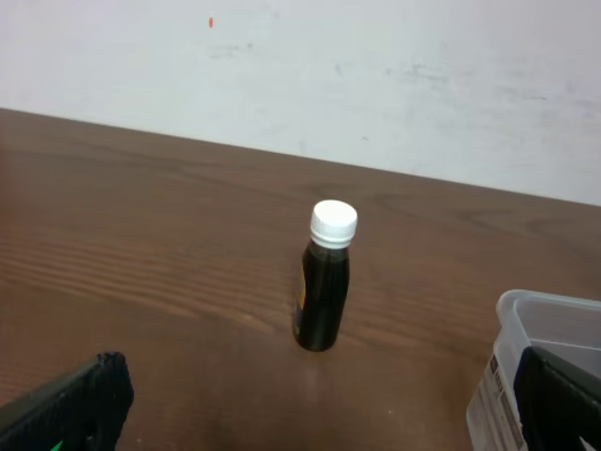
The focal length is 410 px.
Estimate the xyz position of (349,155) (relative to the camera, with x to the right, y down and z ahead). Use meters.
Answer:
(0.075, -0.104, 0.611)

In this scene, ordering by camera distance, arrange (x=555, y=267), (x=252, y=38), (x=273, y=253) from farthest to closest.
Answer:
(x=252, y=38)
(x=555, y=267)
(x=273, y=253)

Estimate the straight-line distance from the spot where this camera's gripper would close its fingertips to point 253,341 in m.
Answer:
0.227

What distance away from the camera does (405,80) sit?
0.544m

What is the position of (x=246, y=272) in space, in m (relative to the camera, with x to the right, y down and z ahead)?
(-0.050, 0.044, 0.380)

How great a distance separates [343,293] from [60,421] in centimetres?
22.5

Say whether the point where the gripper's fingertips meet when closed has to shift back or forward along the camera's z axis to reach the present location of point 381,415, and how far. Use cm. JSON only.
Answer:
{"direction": "forward", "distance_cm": 17.4}

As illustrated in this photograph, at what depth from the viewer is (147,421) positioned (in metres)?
0.249

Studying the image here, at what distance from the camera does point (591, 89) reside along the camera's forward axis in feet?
1.693

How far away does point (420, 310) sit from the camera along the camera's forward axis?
361 millimetres

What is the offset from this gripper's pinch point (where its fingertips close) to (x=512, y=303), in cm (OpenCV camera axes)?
(11.6, 1.0, 12.7)

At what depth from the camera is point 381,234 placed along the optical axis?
461 mm

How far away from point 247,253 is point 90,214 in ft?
0.571

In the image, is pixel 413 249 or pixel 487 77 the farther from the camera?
pixel 487 77

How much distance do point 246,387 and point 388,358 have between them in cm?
11.0

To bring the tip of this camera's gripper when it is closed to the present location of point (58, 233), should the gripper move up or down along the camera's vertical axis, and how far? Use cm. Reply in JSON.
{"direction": "up", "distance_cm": 2.6}

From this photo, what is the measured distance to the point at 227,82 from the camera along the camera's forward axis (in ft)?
1.905

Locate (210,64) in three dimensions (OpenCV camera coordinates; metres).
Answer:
(-0.125, -0.224, 0.571)

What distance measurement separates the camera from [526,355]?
8.9 centimetres

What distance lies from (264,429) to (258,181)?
1.128 ft

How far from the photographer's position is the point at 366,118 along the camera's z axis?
0.578 meters

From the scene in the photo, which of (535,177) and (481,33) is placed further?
(535,177)

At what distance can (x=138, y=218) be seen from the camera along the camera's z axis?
0.435 m

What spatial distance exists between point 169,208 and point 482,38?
0.438 meters

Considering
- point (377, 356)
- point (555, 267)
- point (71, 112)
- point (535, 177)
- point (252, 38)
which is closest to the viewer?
point (377, 356)

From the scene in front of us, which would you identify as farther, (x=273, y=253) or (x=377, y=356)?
(x=273, y=253)

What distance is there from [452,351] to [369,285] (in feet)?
0.309
